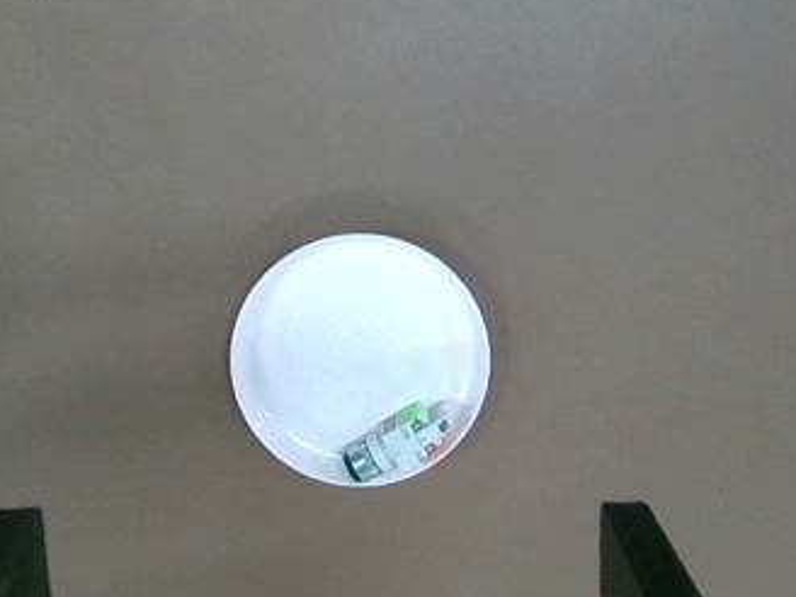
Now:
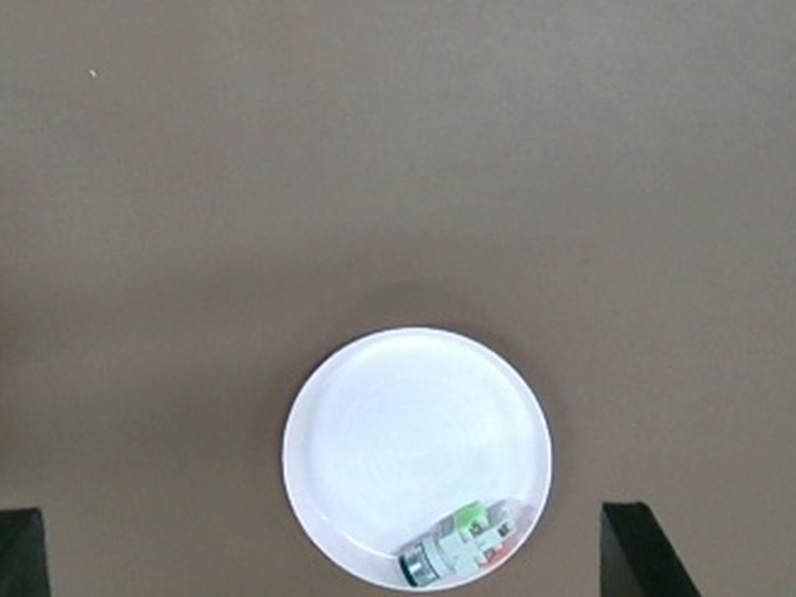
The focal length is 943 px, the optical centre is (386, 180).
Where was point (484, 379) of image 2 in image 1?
[427, 284]
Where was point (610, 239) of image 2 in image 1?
[548, 149]
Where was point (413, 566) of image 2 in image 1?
[357, 463]
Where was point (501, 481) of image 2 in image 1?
[441, 382]
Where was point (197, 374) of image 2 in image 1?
[146, 282]
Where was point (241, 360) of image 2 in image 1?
[189, 267]
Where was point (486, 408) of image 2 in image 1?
[428, 312]
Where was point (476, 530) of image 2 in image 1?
[418, 426]
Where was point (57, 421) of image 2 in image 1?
[5, 328]
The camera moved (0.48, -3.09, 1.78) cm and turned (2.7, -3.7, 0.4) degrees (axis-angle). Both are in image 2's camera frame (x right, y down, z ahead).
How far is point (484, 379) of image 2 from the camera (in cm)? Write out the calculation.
Match in image 1: (427, 284)
Lens distortion: small
Without the rotation = (427, 284) rotated by (-2.7, 3.7, -0.4) degrees = (490, 329)
Parallax in y = 329 - 379 = -50 px
Pixels from centre = 329 - 180 = 149 px
Depth = (focal length * move down - pixels from centre * move ahead) / parallax = (943 * (-3.09) - 149 * 1.78) / (-50) = (-2913.87 - 265.22) / (-50) = -3179.09 / (-50) = 63.6 cm
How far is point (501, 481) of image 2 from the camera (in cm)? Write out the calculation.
Match in image 1: (441, 382)
Lens distortion: small
Without the rotation = (441, 382) rotated by (-2.7, 3.7, -0.4) degrees = (505, 430)
Parallax in y = 430 - 481 = -51 px
Pixels from centre = 430 - 180 = 250 px
Depth = (focal length * move down - pixels from centre * move ahead) / parallax = (943 * (-3.09) - 250 * 1.78) / (-51) = (-2913.87 - 445) / (-51) = -3358.87 / (-51) = 65.9 cm
